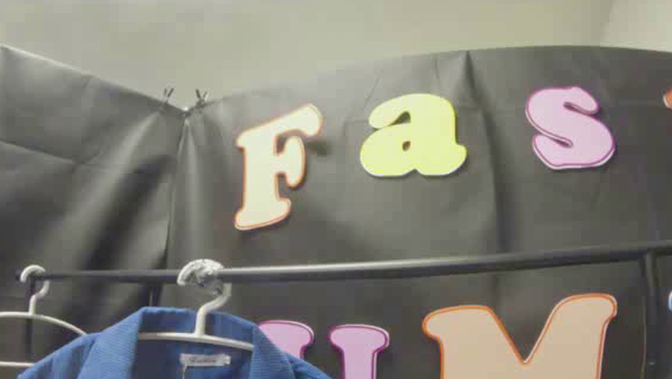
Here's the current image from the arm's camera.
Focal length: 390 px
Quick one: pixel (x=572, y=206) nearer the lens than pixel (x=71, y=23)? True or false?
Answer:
true
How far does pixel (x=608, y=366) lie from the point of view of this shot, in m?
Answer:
Roughly 0.482 m.
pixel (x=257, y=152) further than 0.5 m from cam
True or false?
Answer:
true
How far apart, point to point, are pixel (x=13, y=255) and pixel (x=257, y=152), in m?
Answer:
About 0.686 m apart.
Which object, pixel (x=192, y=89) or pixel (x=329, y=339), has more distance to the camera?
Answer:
The more distant is pixel (x=192, y=89).
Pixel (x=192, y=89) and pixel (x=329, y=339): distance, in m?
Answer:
The distance is about 1.083 m.
